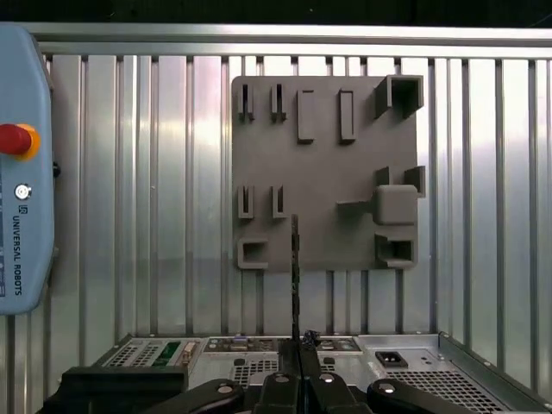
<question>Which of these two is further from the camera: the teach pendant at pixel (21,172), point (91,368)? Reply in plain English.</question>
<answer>Ranking the teach pendant at pixel (21,172) and point (91,368) by depth, the farther comes out as the teach pendant at pixel (21,172).</answer>
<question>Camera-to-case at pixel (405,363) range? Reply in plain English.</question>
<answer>The camera depth at the case at pixel (405,363) is 13.2 inches.</answer>
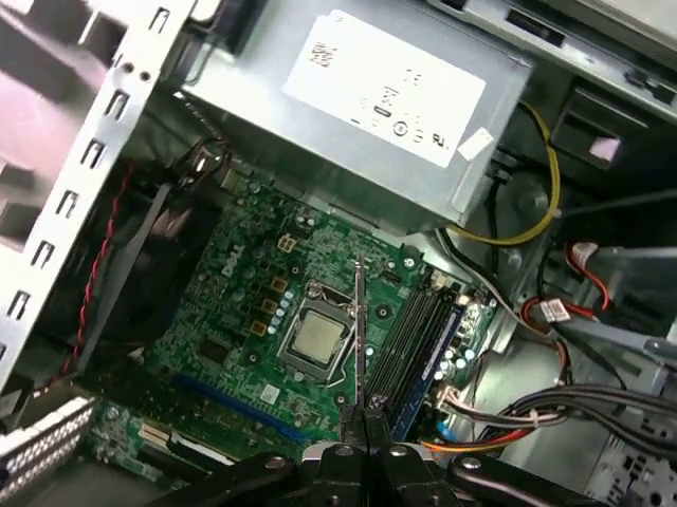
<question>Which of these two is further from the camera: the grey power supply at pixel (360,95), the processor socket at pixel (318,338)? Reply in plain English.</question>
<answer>Ranking the grey power supply at pixel (360,95) and the processor socket at pixel (318,338) by depth, the farther comes out as the processor socket.</answer>
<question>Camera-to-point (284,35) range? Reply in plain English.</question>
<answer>The camera depth at point (284,35) is 7.1 inches.</answer>
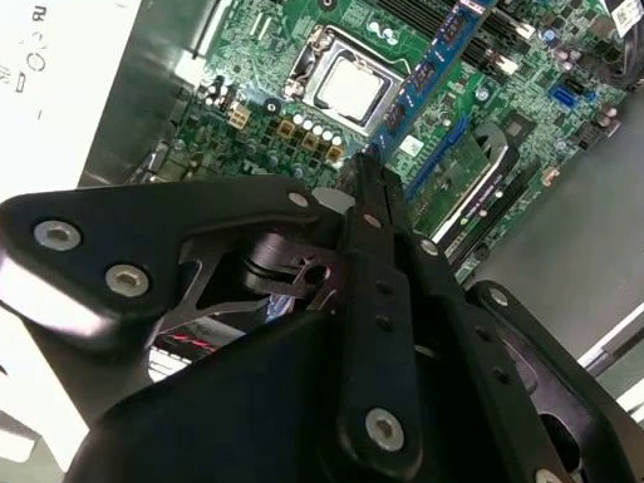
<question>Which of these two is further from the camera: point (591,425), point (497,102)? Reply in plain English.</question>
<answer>Ranking point (591,425) and point (497,102) by depth, the farther comes out as point (497,102).</answer>
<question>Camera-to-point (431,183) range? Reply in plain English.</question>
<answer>The camera depth at point (431,183) is 12.7 inches.</answer>
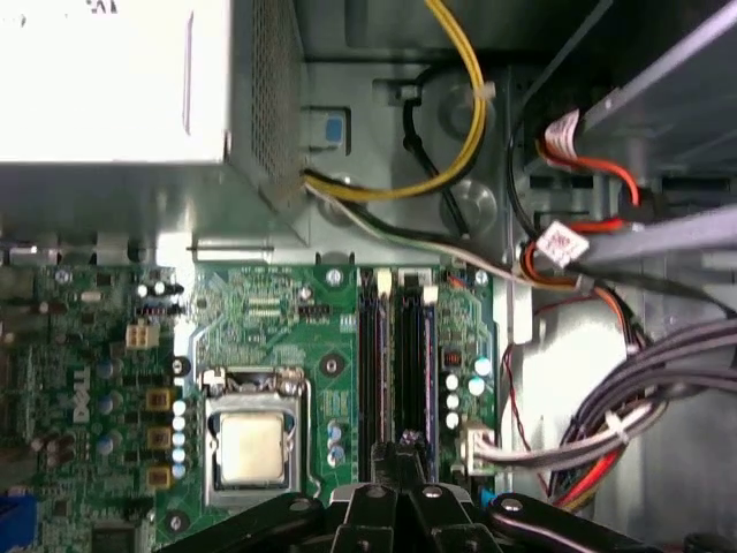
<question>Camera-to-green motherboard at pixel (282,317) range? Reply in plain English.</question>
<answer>The camera depth at the green motherboard at pixel (282,317) is 8.9 inches.</answer>
